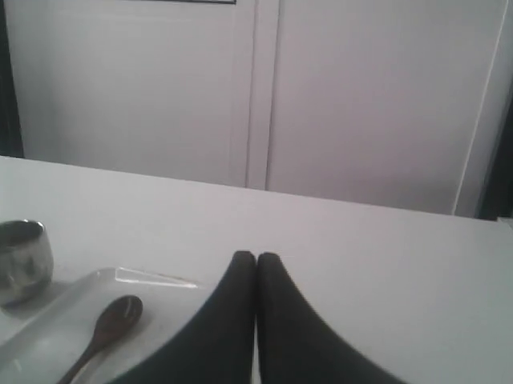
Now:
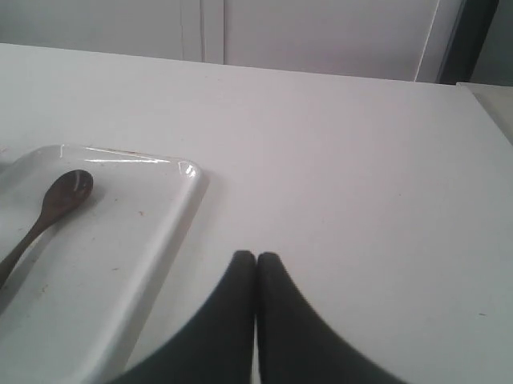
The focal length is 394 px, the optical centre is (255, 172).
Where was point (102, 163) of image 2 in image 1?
[152, 288]
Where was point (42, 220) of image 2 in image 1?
[93, 345]
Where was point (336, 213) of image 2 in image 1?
[378, 357]
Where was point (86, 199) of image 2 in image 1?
[134, 325]
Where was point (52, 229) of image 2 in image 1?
[101, 355]
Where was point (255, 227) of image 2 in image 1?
hidden
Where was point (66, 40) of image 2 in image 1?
[128, 165]
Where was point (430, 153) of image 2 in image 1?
[473, 294]
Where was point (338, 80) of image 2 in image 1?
[375, 211]
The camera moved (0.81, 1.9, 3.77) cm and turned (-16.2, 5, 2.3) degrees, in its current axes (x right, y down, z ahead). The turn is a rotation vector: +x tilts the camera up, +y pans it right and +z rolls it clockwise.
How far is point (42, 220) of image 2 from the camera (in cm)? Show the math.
Match in image 1: (93, 345)
Lens distortion: small
With the camera's turn undone = (93, 345) rotated by (16.2, -5, -2.3) degrees = (71, 234)
Shift in x = 71 − 42 = 29 px
Pixels from centre = 71 − 255 = -184 px
Depth = (focal length × move right − pixels from centre × move ahead) / shift = (394 × 0.81 − (-184) × 3.77) / 29 = (319.14 − (-693.68)) / 29 = 1012.82 / 29 = 34.9 cm
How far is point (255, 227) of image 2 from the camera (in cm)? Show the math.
Match in image 1: hidden, so can't triangulate
Depth by eye ≈ 37.5 cm
